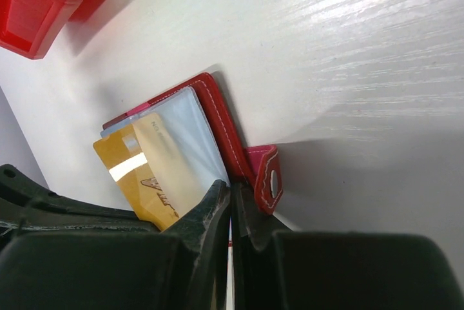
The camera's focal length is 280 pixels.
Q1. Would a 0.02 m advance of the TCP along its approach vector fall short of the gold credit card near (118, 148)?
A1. yes

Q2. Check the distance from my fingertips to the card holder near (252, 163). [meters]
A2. around 0.020 m

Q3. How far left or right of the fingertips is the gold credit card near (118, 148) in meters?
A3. left: 0.072 m

